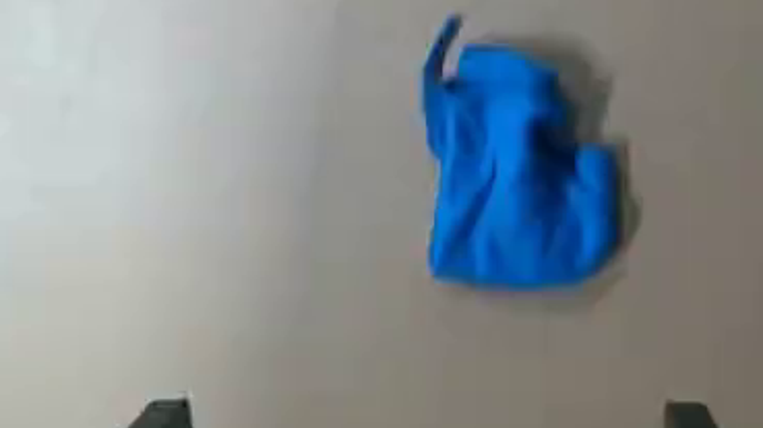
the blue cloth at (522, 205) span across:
9.9 cm
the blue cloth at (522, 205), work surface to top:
3.6 cm
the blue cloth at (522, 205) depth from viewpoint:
47.0 cm
